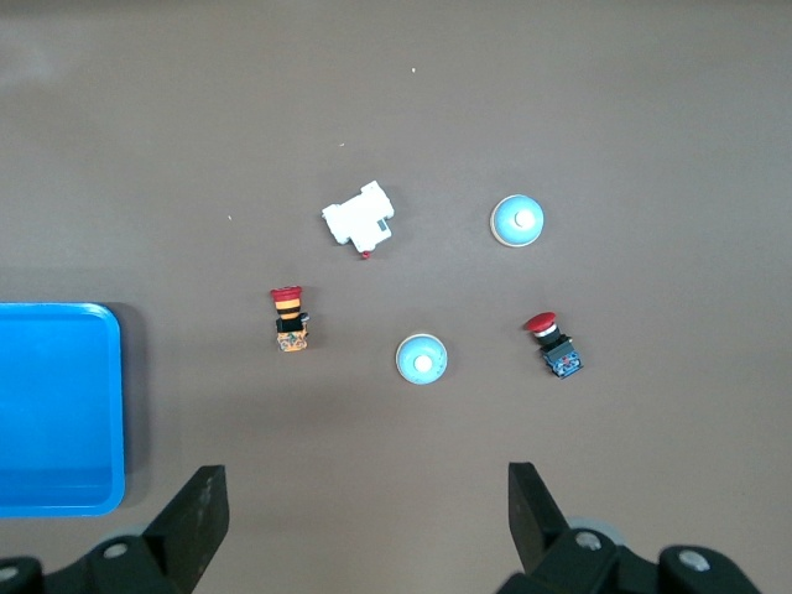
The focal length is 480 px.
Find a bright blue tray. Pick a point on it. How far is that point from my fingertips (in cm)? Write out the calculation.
Where the fingertips would meet: pixel (367, 473), depth ~ 16.4 cm
Bright blue tray: pixel (62, 411), depth ~ 60.2 cm
Forward = object depth - fingertip depth = 60.2 - 16.4 = 43.8 cm
Right of the fingertips ~ -41.6 cm
Down from the fingertips ~ 8.3 cm
Distance = sqrt(forward**2 + right**2 + down**2) = sqrt(43.8**2 + (-41.6)**2 + 8.3**2) = 61.0 cm
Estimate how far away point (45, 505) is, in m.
0.583
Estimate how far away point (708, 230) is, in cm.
60.4
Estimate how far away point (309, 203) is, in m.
0.596
